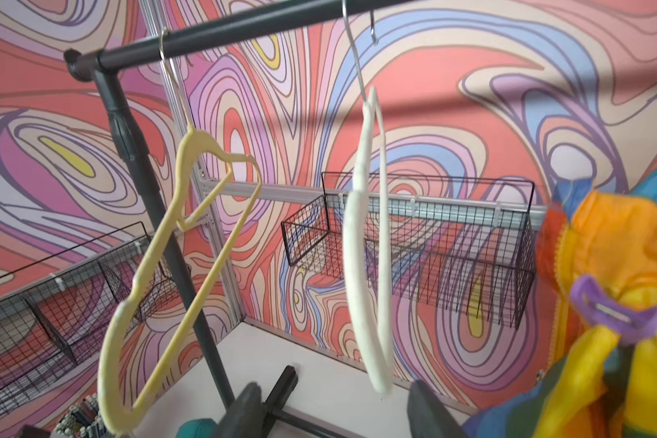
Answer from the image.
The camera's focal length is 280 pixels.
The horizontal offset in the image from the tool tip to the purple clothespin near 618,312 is 4.6 inches right.
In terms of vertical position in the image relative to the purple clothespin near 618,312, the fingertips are further down.
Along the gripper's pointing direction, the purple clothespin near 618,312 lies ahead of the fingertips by 1.1 inches.
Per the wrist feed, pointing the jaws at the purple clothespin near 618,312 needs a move up.
